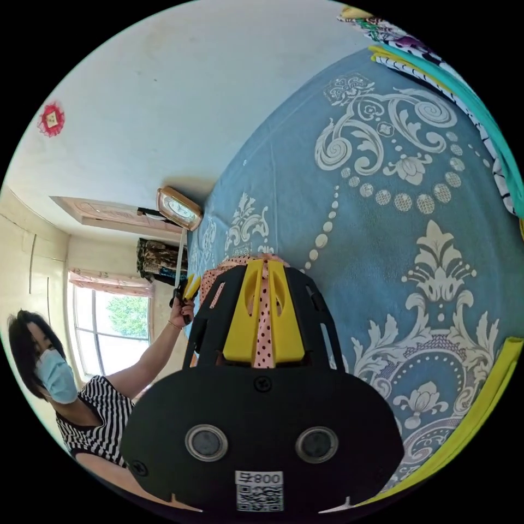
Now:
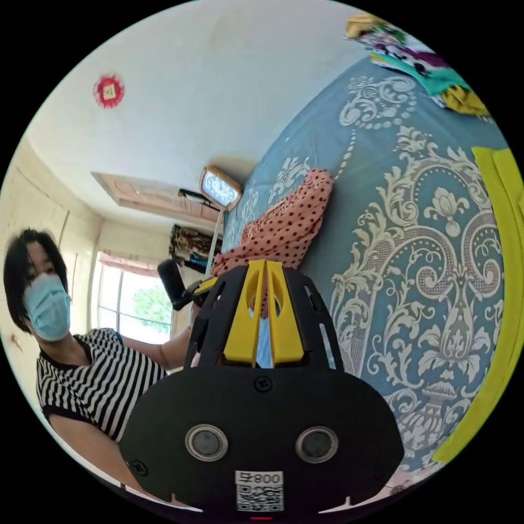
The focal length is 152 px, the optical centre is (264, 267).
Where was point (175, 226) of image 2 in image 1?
[141, 240]
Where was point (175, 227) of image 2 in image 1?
[141, 241]
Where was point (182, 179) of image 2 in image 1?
[138, 199]
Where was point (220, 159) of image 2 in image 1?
[174, 179]
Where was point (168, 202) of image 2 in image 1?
[130, 218]
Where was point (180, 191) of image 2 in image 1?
[139, 210]
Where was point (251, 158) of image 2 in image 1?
[208, 176]
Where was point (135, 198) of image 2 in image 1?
[97, 215]
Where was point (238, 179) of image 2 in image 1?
[196, 199]
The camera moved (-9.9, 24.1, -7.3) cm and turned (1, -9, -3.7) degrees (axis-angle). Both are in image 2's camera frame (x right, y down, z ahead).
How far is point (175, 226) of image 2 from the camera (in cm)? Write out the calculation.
In image 1: (141, 240)
Lens distortion: too large to triangulate
Estimated depth ~ 289.9 cm
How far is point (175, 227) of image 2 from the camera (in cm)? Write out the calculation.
In image 1: (141, 241)
Lens distortion: too large to triangulate
Estimated depth ~ 290.0 cm
